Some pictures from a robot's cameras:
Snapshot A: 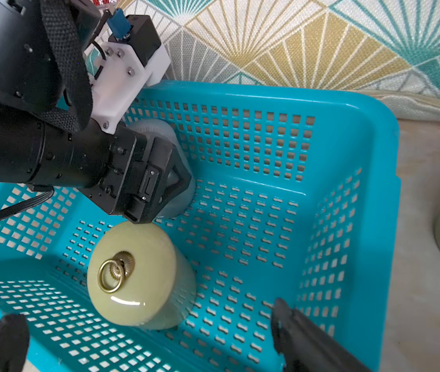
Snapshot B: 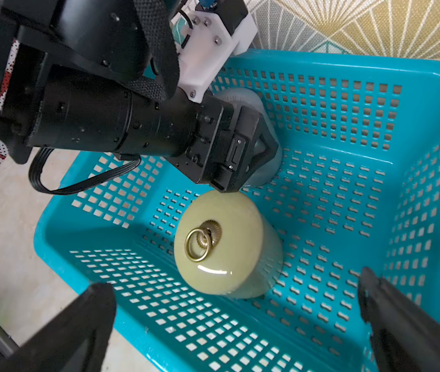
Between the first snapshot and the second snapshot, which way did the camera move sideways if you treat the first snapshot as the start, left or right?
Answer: left
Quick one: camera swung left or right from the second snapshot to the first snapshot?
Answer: right
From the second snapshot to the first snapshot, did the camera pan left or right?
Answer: right
